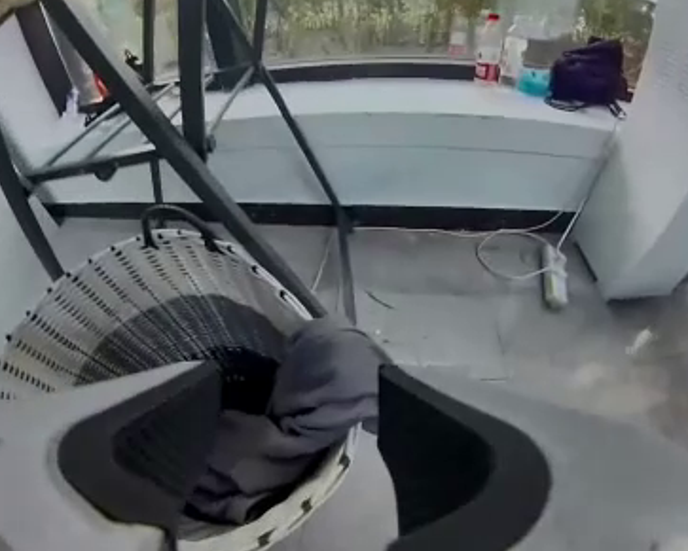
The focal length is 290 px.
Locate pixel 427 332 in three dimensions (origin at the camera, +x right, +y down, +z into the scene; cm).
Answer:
(21.6, 14.9, 75.6)

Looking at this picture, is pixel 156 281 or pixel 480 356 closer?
pixel 156 281

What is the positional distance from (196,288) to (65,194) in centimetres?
109.7

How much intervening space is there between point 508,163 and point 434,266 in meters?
0.359

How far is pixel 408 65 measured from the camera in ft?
2.522

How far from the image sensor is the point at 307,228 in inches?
37.39

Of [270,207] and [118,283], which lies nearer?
[118,283]

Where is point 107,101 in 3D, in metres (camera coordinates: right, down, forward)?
(-0.805, -0.584, 0.674)

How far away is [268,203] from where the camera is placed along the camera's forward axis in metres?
0.884

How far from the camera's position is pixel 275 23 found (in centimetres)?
71.5

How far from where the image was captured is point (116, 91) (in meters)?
0.159

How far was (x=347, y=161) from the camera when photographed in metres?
0.747

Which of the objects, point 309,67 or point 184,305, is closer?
point 184,305

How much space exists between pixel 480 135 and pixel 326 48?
580mm

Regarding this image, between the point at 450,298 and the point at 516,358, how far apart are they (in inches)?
9.21

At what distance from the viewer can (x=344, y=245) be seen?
827 millimetres

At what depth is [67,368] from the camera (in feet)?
1.052

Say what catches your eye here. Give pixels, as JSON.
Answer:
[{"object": "cable", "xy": [556, 283]}]
